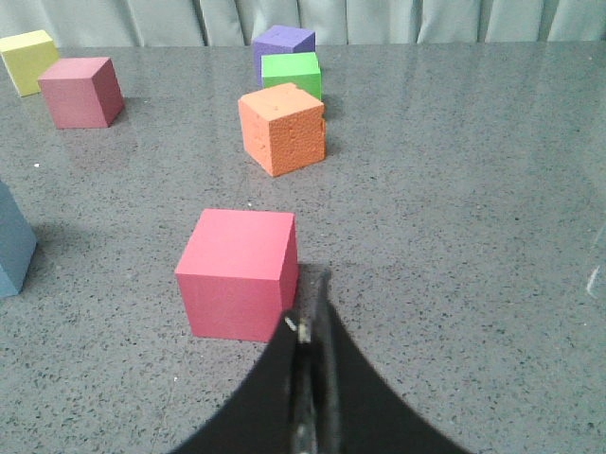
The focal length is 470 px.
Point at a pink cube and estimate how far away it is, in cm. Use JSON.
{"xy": [237, 271], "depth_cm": 26.7}
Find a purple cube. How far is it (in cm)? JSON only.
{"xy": [280, 40], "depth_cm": 57.0}
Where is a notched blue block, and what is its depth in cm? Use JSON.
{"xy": [17, 238], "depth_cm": 35.3}
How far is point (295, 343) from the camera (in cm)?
9.4
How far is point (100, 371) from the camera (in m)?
0.29
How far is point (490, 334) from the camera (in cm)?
29.8
